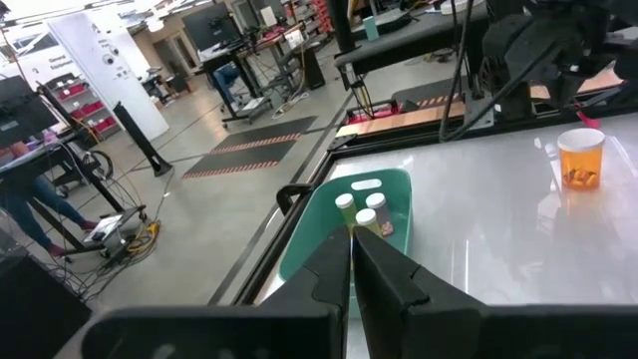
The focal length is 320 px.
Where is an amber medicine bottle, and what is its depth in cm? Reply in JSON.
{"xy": [580, 162], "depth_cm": 38.7}
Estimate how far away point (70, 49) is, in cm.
388.2
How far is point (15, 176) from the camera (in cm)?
236.0
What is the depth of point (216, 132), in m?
4.622
